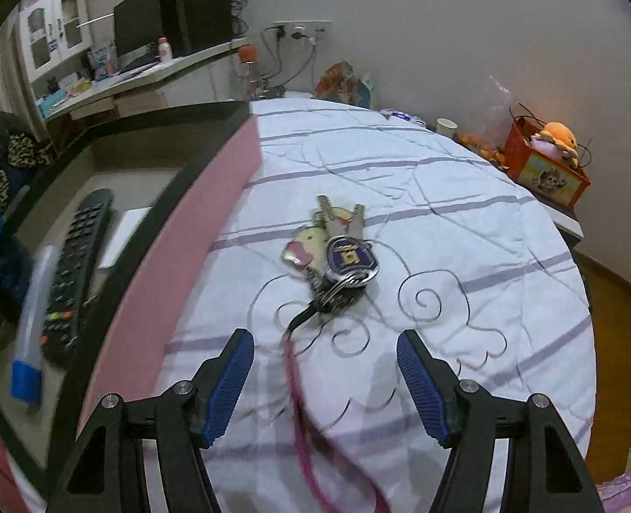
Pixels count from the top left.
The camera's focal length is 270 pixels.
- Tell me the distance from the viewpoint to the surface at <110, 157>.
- 234 millimeters
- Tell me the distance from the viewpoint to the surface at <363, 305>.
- 142 millimeters
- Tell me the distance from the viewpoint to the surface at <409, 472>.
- 86 millimeters
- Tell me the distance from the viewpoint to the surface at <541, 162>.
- 619 millimeters
